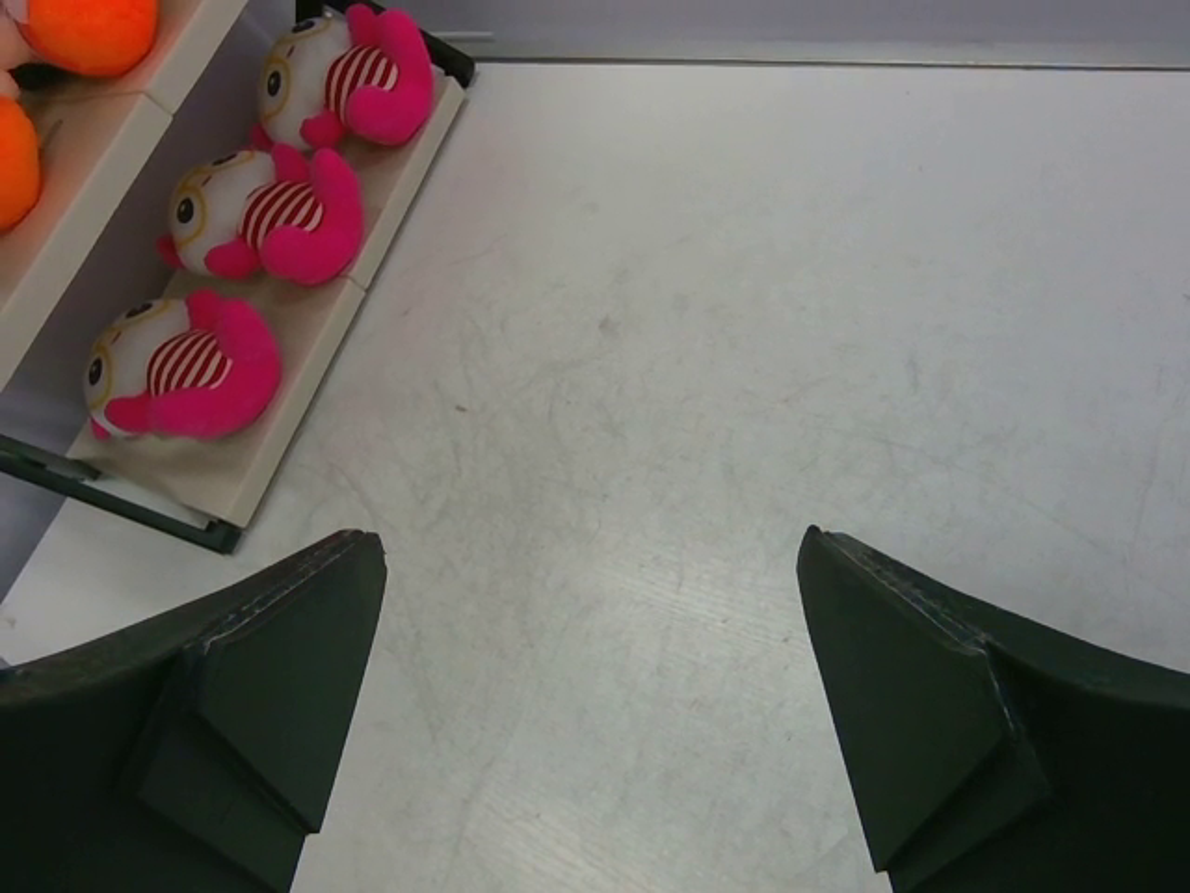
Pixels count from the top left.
What would you say the width of the pink toy seen at (188, 367) is? No need to be exact. -> 161 millimeters
